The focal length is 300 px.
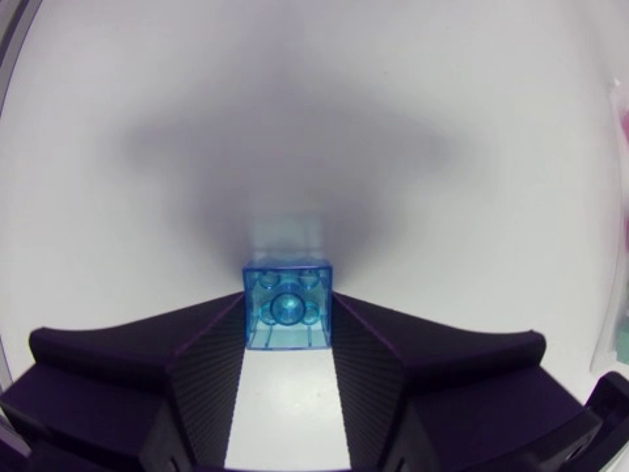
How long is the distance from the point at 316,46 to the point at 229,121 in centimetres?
5.4

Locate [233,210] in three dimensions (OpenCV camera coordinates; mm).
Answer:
(-34, -11, 122)

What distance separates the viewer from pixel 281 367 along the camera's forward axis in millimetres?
128

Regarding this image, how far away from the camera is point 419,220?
125 millimetres

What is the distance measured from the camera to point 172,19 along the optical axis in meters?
0.114

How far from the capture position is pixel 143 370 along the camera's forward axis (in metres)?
0.037

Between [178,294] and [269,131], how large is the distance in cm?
8.3

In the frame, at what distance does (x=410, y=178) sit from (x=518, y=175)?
6.4 centimetres

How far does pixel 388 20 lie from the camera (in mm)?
118

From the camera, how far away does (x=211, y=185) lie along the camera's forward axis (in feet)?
0.398

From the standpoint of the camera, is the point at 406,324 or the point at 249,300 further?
the point at 249,300

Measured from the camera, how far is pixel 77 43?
0.364 ft

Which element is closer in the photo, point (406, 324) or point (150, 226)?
point (406, 324)

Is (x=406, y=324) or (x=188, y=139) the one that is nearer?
(x=406, y=324)

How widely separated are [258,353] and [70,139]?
15.2 cm

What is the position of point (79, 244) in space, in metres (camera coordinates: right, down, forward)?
(-0.122, 0.006, 0.120)

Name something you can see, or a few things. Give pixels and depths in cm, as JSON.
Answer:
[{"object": "blue brick", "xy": [287, 308], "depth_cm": 9.9}]

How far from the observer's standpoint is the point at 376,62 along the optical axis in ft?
0.393
